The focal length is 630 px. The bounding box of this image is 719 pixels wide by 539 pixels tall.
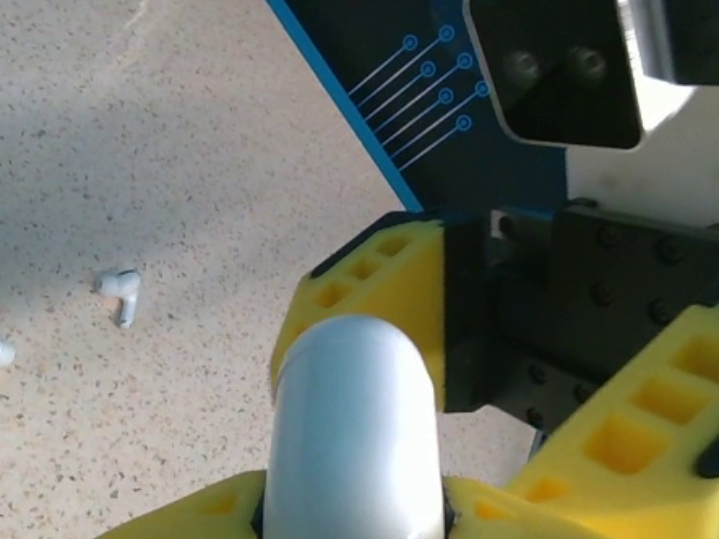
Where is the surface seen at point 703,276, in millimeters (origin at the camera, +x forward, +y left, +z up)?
(139, -75, -2)

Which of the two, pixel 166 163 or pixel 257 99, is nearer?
pixel 166 163

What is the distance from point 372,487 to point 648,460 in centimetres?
5.7

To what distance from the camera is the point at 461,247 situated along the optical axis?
0.584 ft

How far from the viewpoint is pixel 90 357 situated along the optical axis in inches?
12.21

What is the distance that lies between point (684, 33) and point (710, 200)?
0.136ft

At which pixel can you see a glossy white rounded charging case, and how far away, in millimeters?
(357, 460), 66 millimeters

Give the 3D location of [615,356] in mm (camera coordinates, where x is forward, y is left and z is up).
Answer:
(162, -66, -22)

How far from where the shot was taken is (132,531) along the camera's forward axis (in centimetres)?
7.1

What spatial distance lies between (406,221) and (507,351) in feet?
0.165

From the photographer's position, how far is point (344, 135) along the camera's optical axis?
678 mm

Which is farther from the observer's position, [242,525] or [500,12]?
[500,12]

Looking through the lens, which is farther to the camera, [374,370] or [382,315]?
[382,315]

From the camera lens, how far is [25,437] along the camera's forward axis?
26.6 cm

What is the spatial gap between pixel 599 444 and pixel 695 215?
0.078 metres

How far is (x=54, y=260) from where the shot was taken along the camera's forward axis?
323mm

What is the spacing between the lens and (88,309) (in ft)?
1.063

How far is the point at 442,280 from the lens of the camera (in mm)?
176
